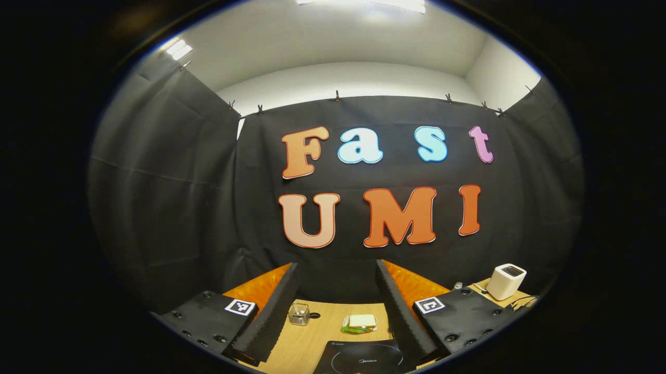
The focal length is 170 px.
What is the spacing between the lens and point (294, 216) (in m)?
0.739

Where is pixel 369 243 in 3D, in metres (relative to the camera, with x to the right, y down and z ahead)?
(0.160, 0.272, 0.677)

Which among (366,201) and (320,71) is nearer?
(366,201)

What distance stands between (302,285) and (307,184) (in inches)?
23.33

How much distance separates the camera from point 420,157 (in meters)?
0.673

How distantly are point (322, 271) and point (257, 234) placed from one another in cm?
38.3

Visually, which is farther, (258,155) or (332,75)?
(332,75)

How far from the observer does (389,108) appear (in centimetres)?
74.6

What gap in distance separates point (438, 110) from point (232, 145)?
1.174m

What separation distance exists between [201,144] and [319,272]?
2.866 ft

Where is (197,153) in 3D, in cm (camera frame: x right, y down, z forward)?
(-57.5, -16.8, 51.8)

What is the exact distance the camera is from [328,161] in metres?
0.745

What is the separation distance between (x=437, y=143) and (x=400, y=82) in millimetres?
1544

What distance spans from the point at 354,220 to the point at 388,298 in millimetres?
615

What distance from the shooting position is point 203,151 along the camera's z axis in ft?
1.810

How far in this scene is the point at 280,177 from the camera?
77.7 cm

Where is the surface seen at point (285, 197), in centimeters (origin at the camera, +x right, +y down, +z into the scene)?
(-22.2, 4.9, 75.4)

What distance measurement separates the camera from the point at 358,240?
69.1cm

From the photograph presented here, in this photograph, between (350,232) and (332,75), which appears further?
(332,75)

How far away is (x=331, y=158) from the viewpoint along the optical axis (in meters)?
0.745

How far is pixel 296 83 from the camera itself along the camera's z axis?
1.702m
